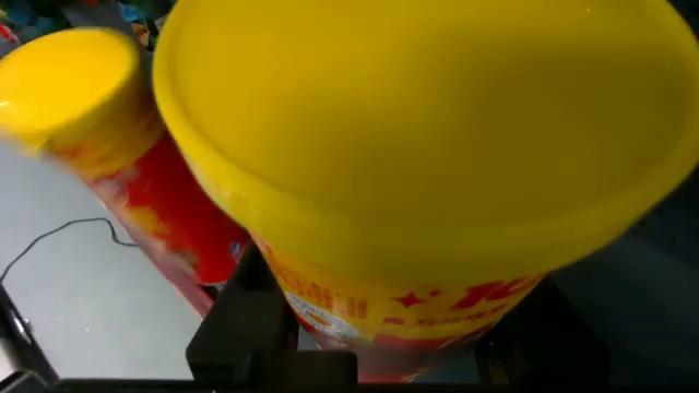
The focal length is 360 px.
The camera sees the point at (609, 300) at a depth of 12 inches.
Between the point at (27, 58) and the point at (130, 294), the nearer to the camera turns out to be the point at (27, 58).
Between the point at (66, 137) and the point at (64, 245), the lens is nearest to the point at (66, 137).
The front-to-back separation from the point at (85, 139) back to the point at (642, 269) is 6 inches.
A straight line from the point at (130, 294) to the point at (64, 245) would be 15 inches long.
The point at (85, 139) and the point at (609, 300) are 15 inches apart.
